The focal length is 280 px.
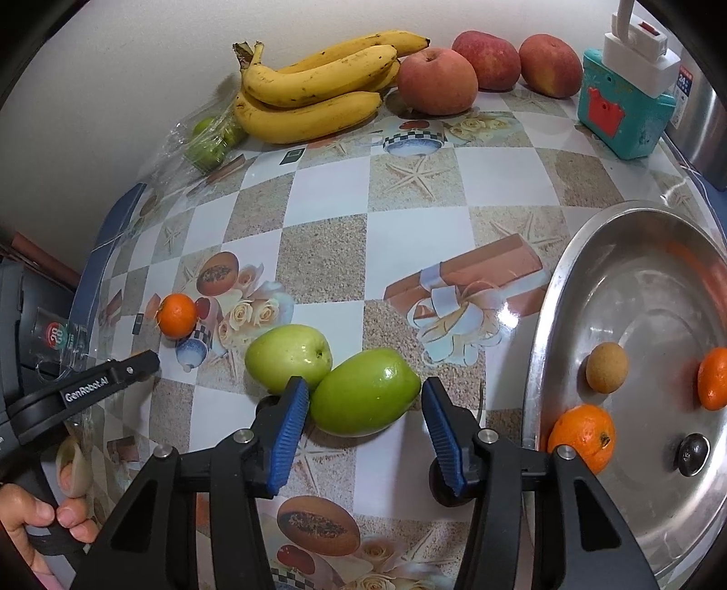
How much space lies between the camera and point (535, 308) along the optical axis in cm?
13.2

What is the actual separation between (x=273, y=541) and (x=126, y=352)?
0.840 feet

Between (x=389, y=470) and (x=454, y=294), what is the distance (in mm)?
101

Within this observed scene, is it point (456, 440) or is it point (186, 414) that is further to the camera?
point (186, 414)

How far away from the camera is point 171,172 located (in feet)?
0.93

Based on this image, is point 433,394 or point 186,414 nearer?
point 433,394

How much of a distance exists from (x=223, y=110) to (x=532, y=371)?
0.46m

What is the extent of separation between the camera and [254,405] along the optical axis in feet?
0.54

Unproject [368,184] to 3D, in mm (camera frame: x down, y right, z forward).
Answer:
(-94, 5, 190)

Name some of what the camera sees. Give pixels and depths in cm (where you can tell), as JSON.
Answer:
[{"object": "tan fruit", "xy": [607, 368]}, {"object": "teal toy", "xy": [625, 116]}, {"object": "green fruit", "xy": [364, 393], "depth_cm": 11.4}, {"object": "steel plate", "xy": [559, 291], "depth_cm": 10.1}]

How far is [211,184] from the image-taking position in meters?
0.27

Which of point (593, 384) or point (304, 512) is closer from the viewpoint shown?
point (593, 384)

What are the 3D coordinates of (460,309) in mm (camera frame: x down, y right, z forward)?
(-1, 53, 144)

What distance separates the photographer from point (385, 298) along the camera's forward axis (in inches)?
6.27

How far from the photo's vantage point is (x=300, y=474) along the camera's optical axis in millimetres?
141

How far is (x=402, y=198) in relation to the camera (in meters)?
0.18

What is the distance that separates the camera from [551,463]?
0.06 meters
